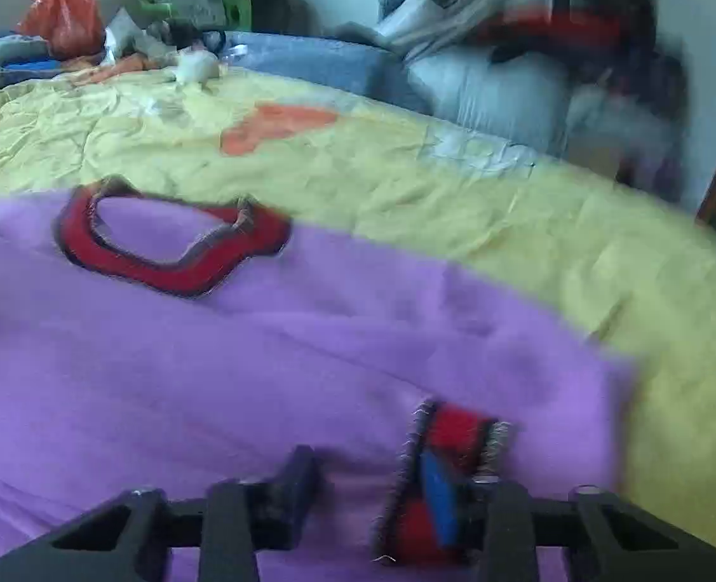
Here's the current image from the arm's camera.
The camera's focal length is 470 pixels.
pixel of the yellow bedspread:
502,209
sweater pixel:
248,356
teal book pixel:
not in the image
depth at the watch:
not in view
red striped cuff pixel:
452,444
